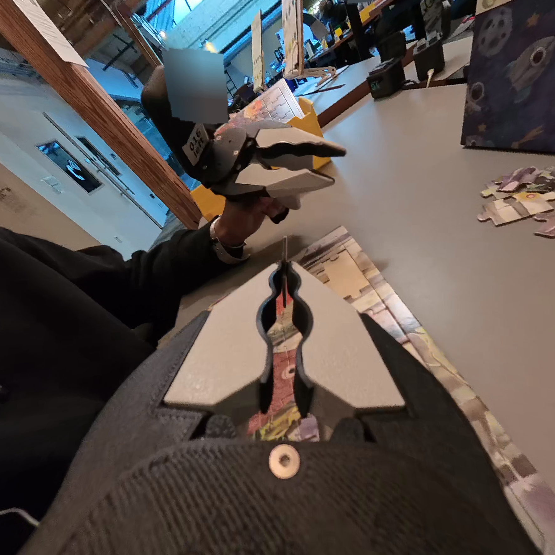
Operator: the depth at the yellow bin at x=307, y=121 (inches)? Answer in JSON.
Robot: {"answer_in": 17.9}
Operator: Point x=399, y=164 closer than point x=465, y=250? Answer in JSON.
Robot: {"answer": false}
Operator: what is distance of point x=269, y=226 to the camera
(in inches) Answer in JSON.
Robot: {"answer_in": 17.7}
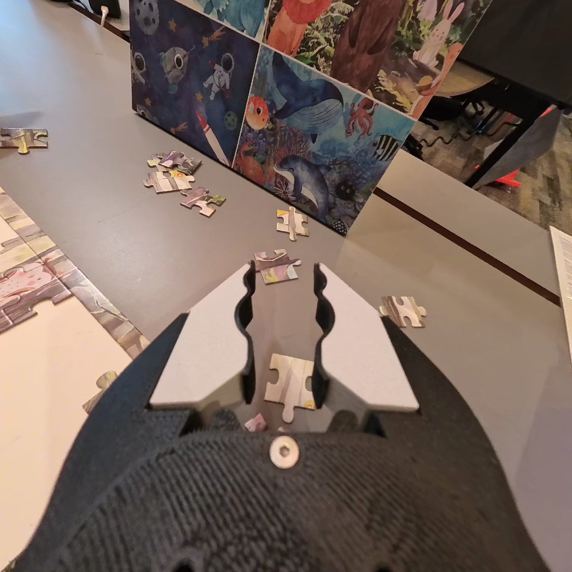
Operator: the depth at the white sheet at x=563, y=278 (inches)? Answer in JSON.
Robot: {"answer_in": 12.3}
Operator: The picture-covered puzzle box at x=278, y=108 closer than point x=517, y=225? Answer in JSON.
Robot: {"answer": true}
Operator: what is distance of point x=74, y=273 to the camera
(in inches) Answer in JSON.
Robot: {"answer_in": 6.7}
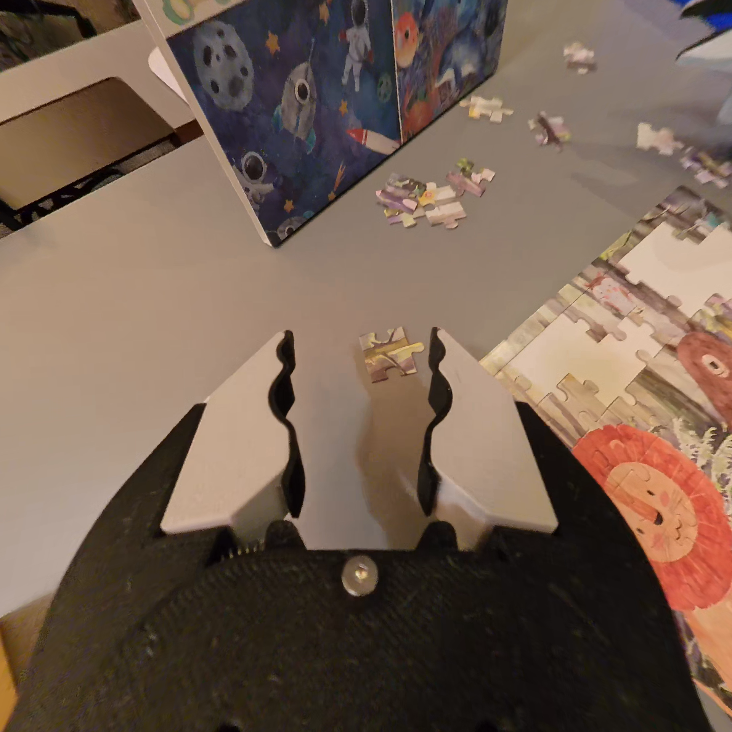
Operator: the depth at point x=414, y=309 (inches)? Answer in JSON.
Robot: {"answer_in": 8.6}
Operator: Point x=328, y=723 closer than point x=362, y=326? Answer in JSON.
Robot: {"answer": true}
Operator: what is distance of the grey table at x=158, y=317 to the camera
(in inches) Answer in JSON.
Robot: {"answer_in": 8.1}
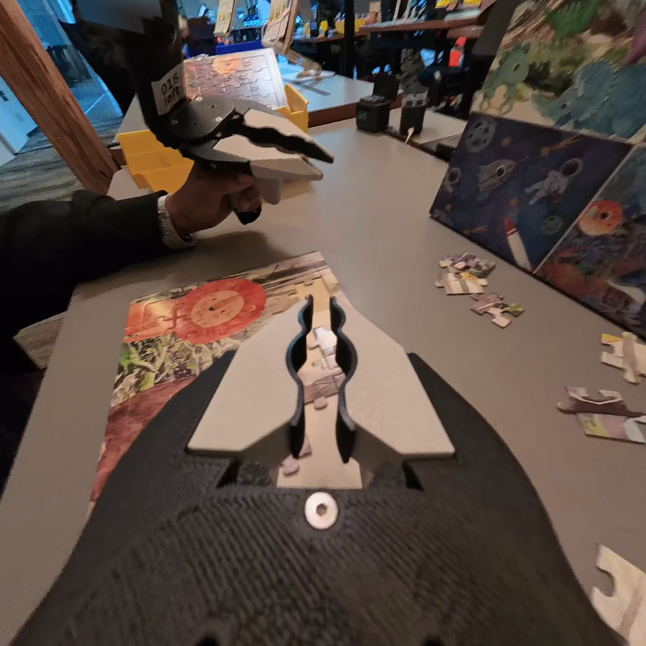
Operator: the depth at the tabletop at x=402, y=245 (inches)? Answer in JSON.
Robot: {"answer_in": 12.8}
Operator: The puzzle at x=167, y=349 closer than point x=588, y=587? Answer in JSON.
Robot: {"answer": false}
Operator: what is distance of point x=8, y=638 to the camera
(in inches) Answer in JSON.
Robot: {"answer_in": 5.3}
